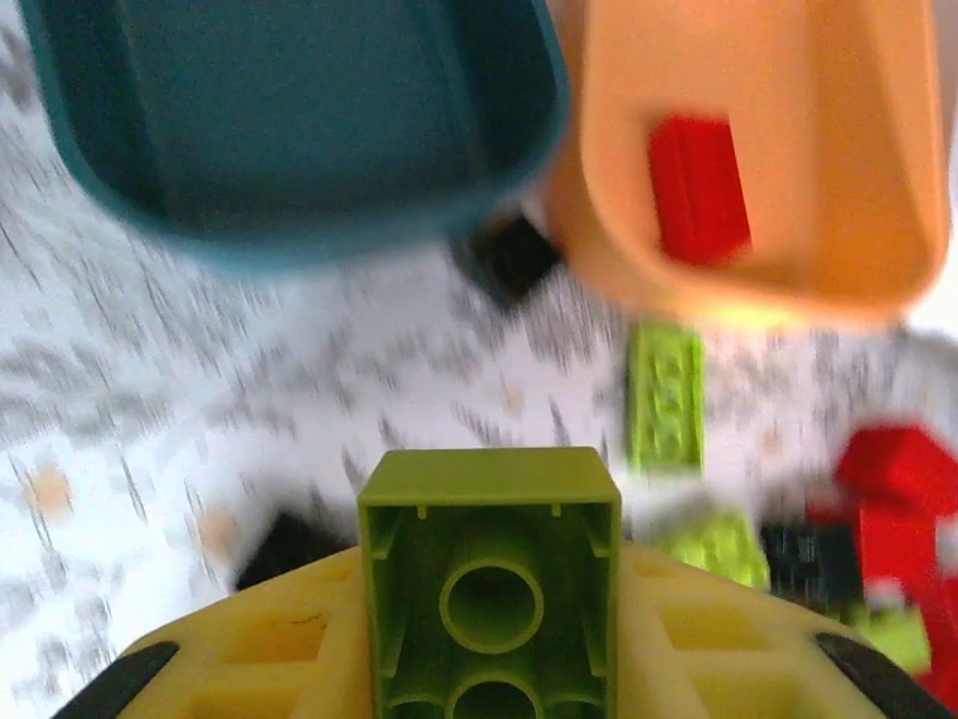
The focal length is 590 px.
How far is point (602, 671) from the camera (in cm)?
6.9
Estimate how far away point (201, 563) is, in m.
0.21
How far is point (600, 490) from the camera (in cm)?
7.3
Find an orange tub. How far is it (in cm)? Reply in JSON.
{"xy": [824, 86], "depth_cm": 30.5}
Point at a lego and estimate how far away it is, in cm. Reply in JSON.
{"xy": [696, 183], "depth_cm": 25.9}
